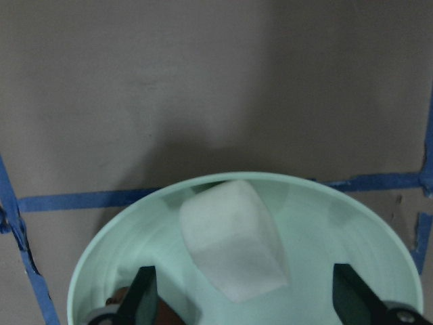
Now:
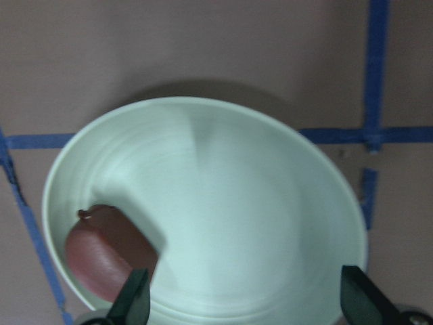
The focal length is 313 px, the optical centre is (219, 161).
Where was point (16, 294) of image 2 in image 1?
out of view
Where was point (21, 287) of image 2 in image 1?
out of view
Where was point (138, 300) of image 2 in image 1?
on the gripper
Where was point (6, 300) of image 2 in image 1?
out of view
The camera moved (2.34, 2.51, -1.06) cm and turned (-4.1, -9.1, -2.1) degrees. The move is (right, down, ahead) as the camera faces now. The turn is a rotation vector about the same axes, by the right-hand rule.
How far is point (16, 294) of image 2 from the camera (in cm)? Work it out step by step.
Same point in image 1: out of view, so can't triangulate
Depth ≈ 28.4 cm
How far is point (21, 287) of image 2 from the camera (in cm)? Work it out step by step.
Same point in image 1: out of view, so can't triangulate
Depth ≈ 27.8 cm
